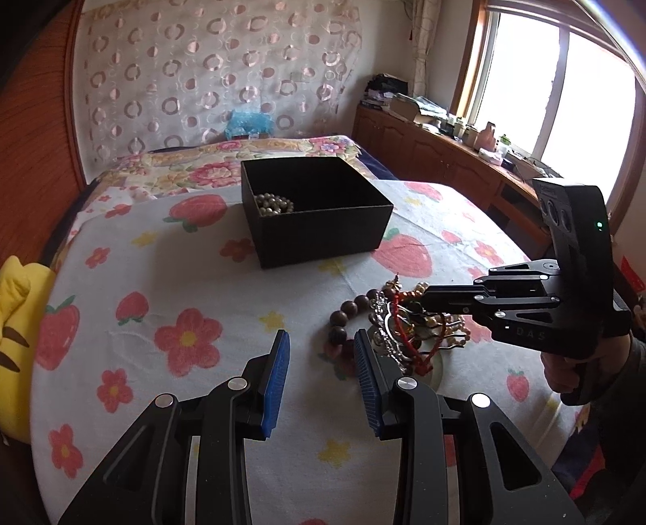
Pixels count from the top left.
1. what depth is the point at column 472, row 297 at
About 16.3 centimeters.
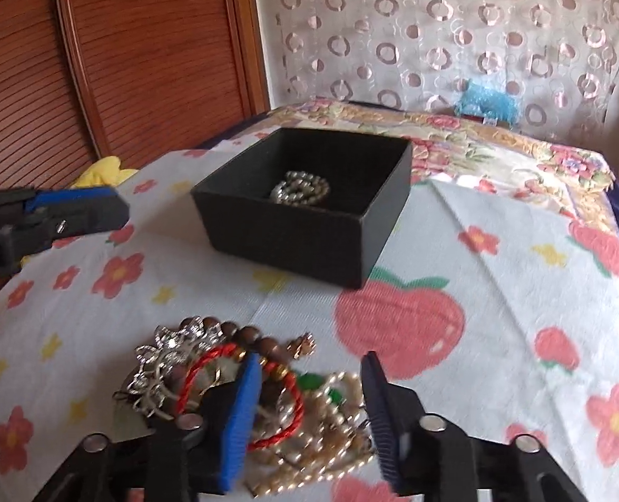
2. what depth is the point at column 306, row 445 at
About 12.7 centimeters.
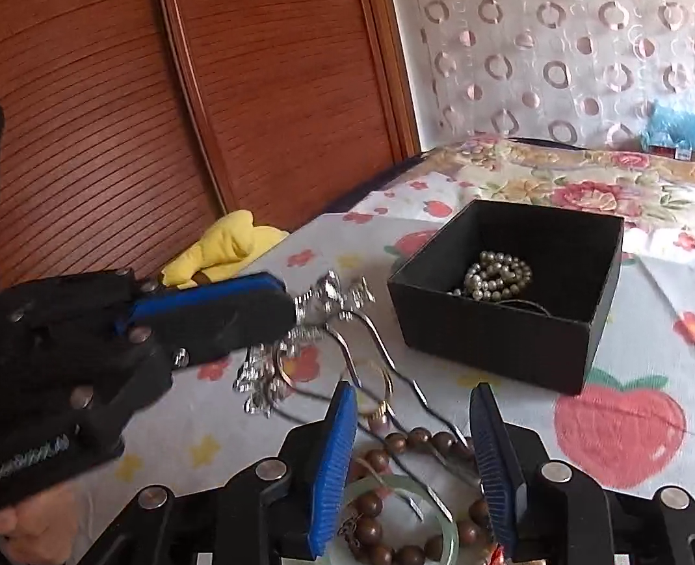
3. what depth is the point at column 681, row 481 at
About 12.8 centimeters.
